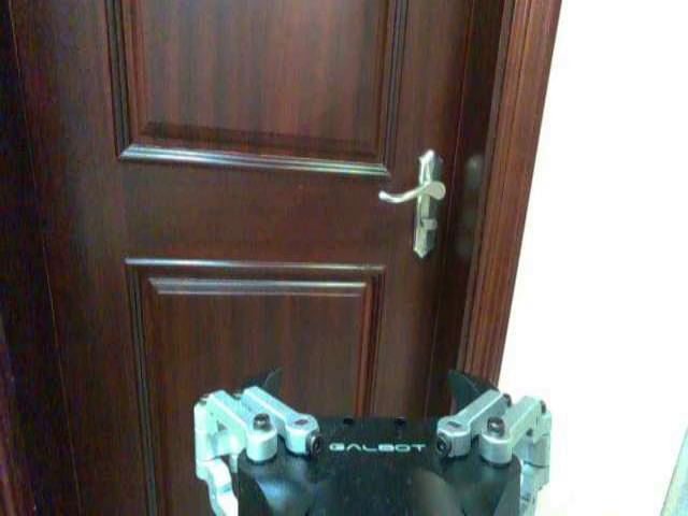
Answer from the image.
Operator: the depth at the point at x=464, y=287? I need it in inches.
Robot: ~24.9 inches
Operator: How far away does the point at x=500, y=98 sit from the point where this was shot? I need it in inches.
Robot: ~21.6 inches
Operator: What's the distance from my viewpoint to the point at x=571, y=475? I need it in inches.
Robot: ~29.9 inches
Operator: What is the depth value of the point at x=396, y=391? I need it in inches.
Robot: ~30.0 inches
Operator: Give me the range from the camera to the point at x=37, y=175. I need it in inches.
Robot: ~22.1 inches
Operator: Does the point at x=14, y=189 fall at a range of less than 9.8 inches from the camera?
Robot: no
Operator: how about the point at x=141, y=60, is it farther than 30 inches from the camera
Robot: no
